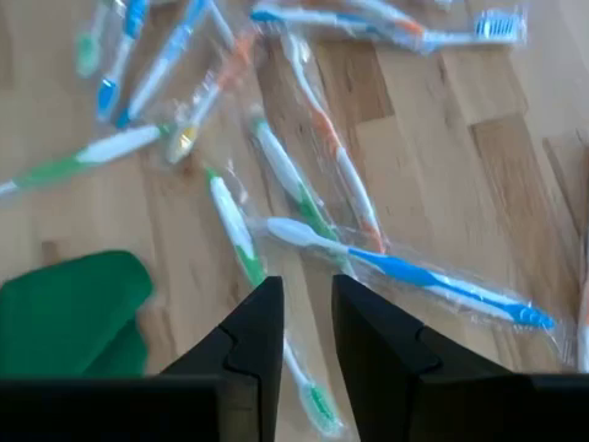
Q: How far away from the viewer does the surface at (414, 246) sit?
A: About 261 millimeters
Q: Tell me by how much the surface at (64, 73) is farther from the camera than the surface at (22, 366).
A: About 57 millimeters
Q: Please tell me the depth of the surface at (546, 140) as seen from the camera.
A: About 272 millimeters
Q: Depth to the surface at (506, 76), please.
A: About 281 millimeters
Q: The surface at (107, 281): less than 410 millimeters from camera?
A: Yes
